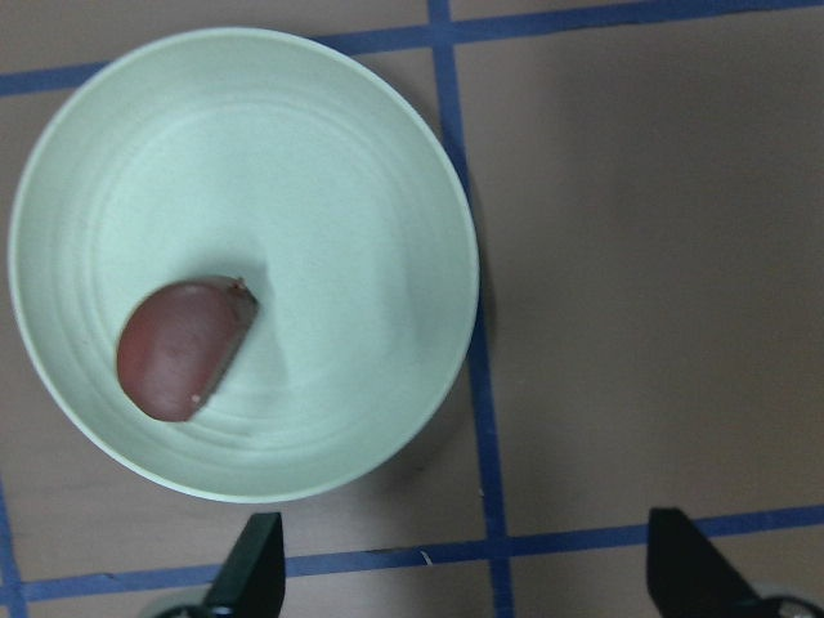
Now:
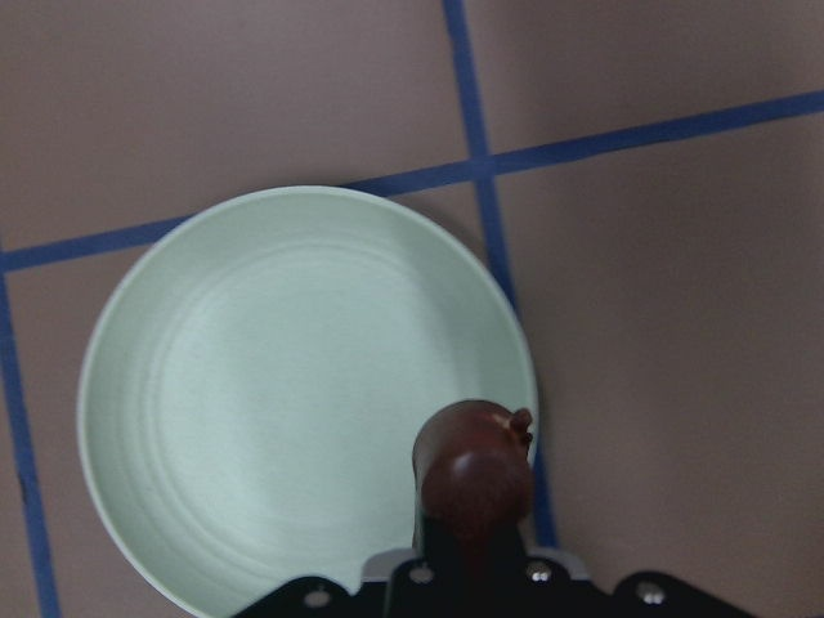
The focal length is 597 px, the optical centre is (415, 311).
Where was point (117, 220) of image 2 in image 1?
[56, 62]
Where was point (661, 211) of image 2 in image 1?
[618, 95]
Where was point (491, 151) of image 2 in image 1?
[451, 17]
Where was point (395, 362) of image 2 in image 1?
[341, 230]
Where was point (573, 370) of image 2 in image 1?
[517, 250]
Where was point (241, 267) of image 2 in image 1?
[185, 119]
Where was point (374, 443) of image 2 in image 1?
[314, 309]
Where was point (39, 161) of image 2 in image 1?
out of view
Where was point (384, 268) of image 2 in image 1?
[334, 131]
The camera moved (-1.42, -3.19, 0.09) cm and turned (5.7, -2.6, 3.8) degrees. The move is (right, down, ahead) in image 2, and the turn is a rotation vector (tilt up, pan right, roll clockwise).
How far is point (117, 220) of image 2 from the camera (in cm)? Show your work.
Same point in image 1: (56, 62)
Lens distortion: small
With the camera's turn undone = (56, 62) rotated by (-5.7, 2.6, -3.8) degrees = (90, 156)
Disparity in y = 156 − 220 = -64 px
Pixels from centre = 156 − 311 = -155 px
Depth = (focal length × move down − pixels from centre × move ahead) / disparity = (597 × (-3.19) − (-155) × 0.09) / (-64) = (-1904.43 − (-13.95)) / (-64) = -1890.48 / (-64) = 29.5 cm
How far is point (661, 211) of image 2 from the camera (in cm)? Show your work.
Same point in image 1: (618, 95)
Lens distortion: small
With the camera's turn undone = (618, 95) rotated by (-5.7, 2.6, -3.8) degrees = (629, 144)
Disparity in y = 144 − 211 = -67 px
Pixels from centre = 144 − 311 = -167 px
Depth = (focal length × move down − pixels from centre × move ahead) / disparity = (597 × (-3.19) − (-167) × 0.09) / (-67) = (-1904.43 − (-15.03)) / (-67) = -1889.4 / (-67) = 28.2 cm
